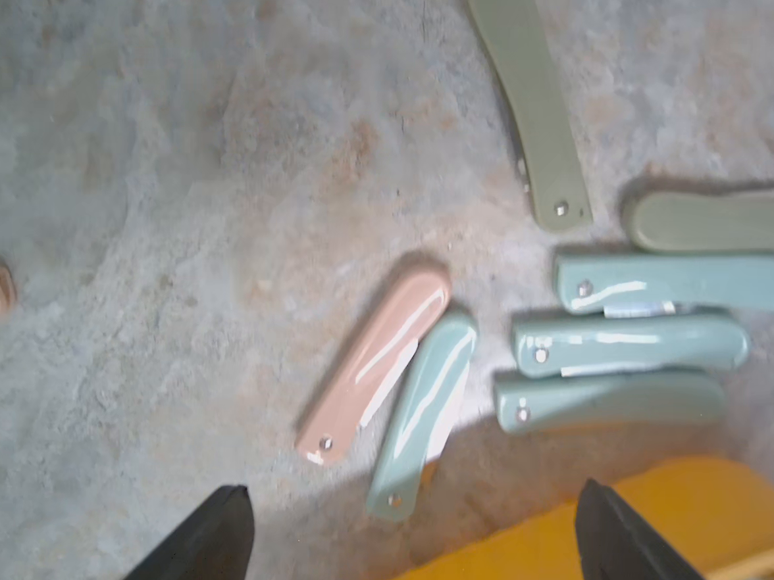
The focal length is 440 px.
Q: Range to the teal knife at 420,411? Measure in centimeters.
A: 18.6 centimeters
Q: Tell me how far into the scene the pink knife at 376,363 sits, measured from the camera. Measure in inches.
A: 7.1 inches
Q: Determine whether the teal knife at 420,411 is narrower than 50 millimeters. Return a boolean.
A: True
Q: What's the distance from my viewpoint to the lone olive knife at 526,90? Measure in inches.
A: 6.5 inches
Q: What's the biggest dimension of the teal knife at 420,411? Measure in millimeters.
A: 98 millimeters
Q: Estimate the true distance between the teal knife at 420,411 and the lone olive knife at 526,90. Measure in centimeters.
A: 12.8 centimeters
